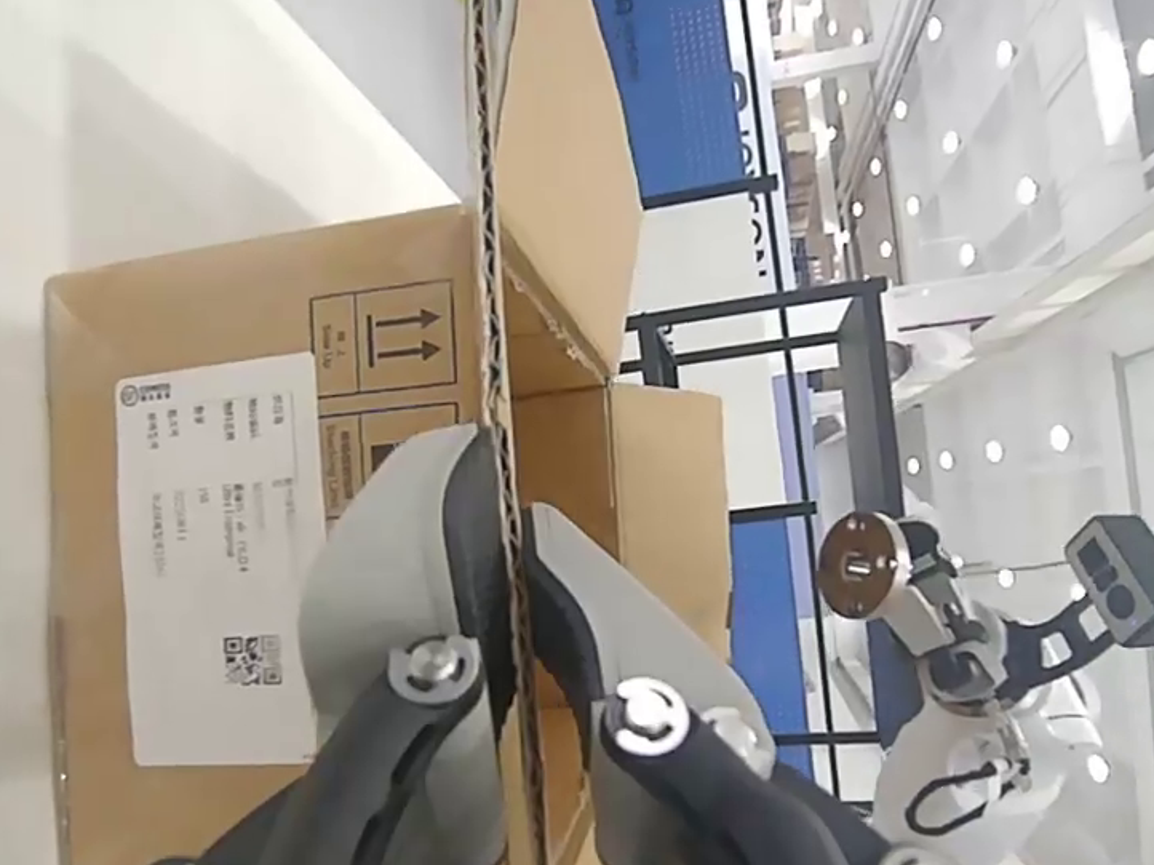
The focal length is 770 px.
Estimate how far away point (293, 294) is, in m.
0.221
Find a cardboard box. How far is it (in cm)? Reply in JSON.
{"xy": [365, 326], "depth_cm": 21.4}
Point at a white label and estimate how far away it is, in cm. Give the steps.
Location: (222, 509)
Edge pixels: (214, 367), (233, 763)
Size in pixels = sqrt((233 - 214)^2 + (763 - 367)^2) = 396 px
True size: about 11.8 cm
Distance from the camera = focal length * true size / size in pixels = 770 * 11.8 / 396 = 22.9 cm
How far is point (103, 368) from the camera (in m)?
0.243
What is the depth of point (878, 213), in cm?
552.5
